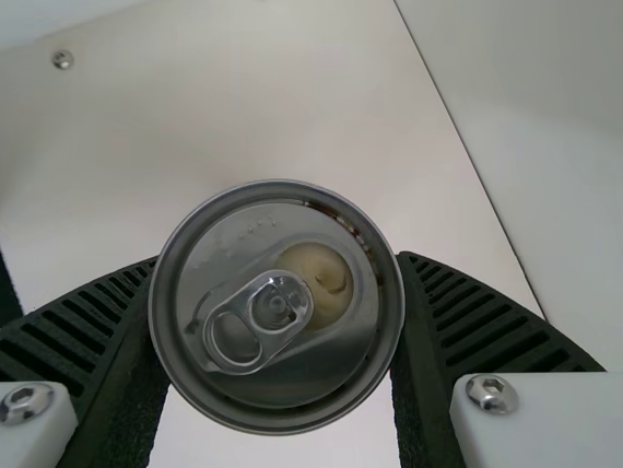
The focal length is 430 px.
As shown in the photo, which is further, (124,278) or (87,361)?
(124,278)

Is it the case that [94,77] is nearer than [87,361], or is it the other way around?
[87,361]

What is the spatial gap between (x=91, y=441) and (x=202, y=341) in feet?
0.094

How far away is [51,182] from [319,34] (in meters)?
0.197

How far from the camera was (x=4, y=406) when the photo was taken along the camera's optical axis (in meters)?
0.061

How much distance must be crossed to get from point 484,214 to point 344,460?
0.582ft

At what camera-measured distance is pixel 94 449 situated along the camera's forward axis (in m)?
0.064

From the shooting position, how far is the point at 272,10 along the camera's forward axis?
0.950 ft

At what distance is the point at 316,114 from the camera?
0.282 meters

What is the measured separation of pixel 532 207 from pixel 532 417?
23.2cm

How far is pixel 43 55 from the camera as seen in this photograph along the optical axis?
0.277 meters

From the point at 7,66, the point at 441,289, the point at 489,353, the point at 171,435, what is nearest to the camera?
the point at 489,353

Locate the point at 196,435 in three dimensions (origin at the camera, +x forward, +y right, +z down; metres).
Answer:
(0.252, -0.068, 0.119)

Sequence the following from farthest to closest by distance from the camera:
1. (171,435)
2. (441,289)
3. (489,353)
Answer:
(171,435)
(441,289)
(489,353)

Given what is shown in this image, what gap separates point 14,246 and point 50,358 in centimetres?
22.7

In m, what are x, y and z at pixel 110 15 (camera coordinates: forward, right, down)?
(0.283, -0.132, -0.144)

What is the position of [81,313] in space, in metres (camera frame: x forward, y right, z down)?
(0.091, -0.049, 0.017)

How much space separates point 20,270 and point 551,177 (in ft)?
1.040

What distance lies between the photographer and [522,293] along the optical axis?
0.275 m

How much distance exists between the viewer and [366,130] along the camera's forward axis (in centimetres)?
28.3

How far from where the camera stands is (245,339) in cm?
9.0

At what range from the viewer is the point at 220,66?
28.3cm

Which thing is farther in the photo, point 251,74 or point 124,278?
point 251,74
